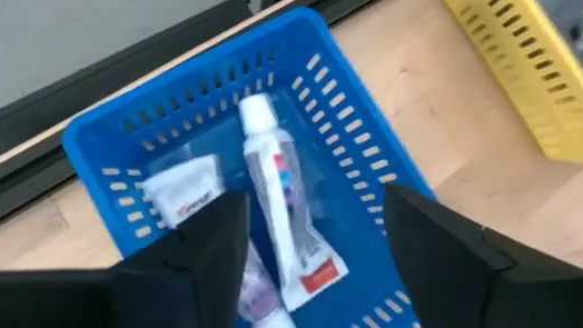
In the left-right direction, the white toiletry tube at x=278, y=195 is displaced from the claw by 0.011 meters left.
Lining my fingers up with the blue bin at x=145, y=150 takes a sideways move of 0.075 meters left.
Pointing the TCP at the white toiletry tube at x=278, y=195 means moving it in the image down.
